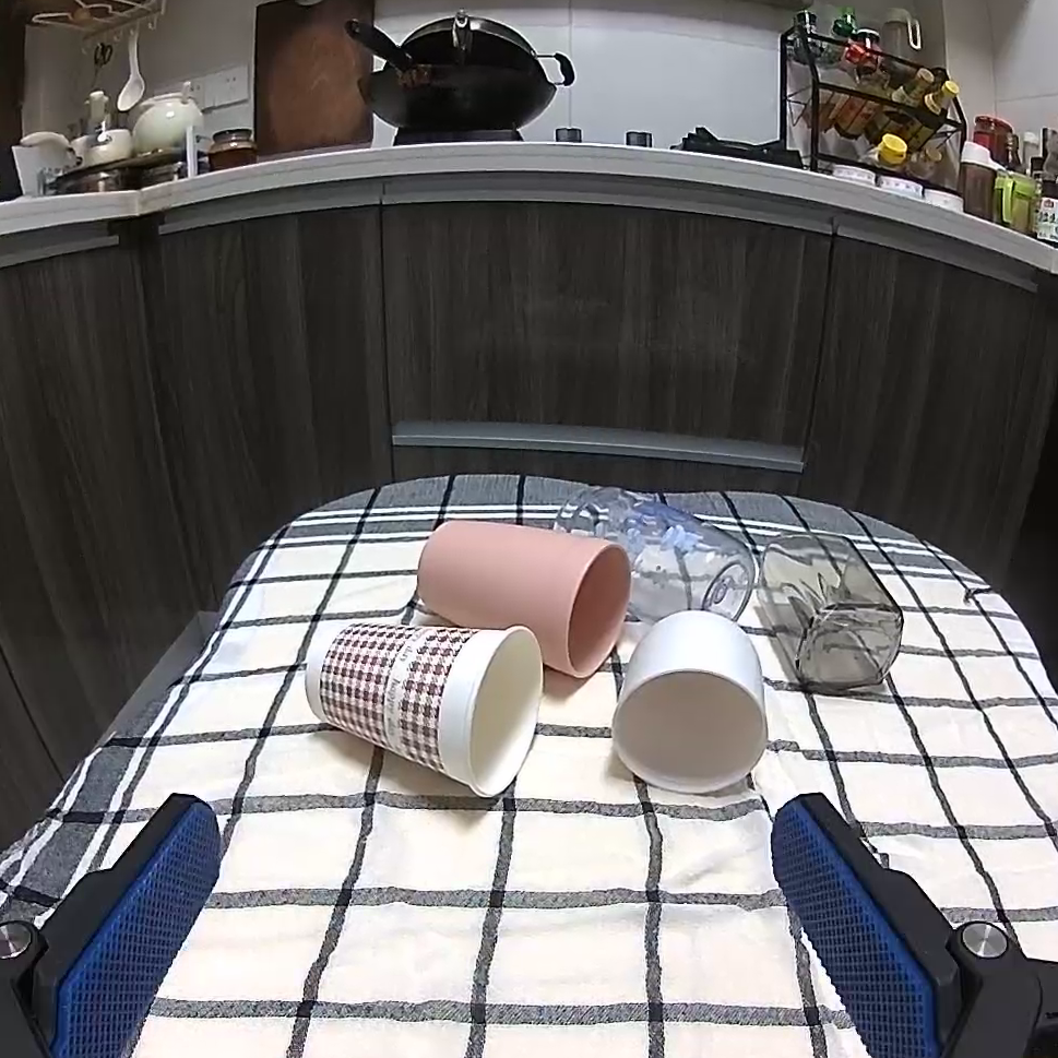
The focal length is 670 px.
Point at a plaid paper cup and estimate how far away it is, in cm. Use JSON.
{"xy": [423, 693], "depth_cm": 26.1}
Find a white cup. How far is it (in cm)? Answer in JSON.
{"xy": [692, 704], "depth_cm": 26.5}
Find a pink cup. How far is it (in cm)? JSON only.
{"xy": [524, 593], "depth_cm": 33.3}
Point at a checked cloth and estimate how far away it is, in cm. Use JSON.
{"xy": [506, 960], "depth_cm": 21.5}
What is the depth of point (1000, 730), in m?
0.31
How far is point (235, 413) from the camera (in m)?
0.91
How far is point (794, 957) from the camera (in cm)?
20.8
